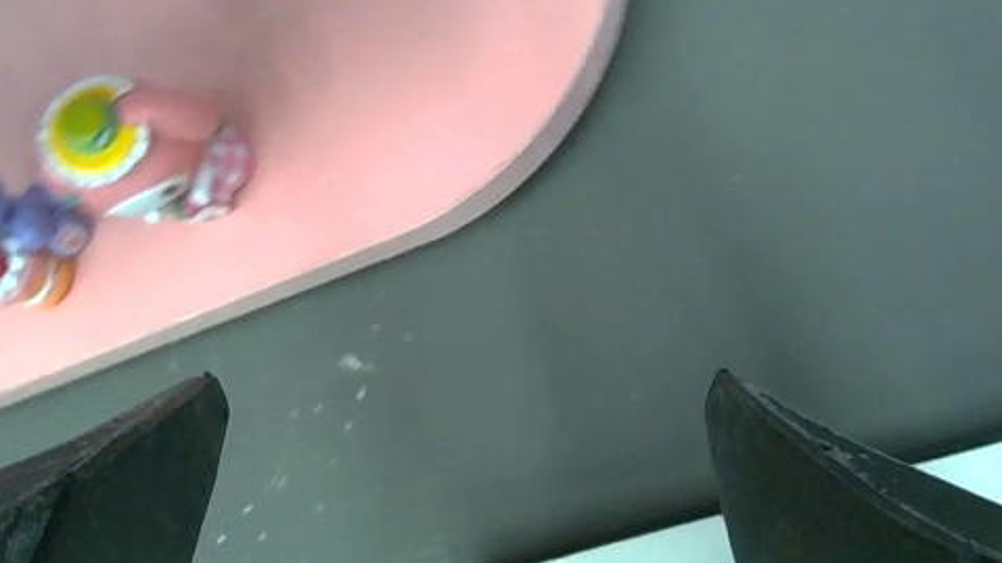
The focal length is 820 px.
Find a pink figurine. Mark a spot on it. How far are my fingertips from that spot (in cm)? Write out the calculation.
Where the fingertips would meet: pixel (464, 392), depth ~ 14.9 cm
Pink figurine: pixel (147, 153), depth ~ 23.0 cm
Ahead = object depth - fingertip depth = 23.0 - 14.9 = 8.1 cm
Right of the fingertips ~ -9.1 cm
Down from the fingertips ~ -5.6 cm
Distance = sqrt(ahead**2 + right**2 + down**2) = sqrt(8.1**2 + (-9.1)**2 + (-5.6)**2) = 13.4 cm
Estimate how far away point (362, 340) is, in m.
0.279
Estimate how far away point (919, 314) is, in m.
0.209
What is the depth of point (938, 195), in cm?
21.2
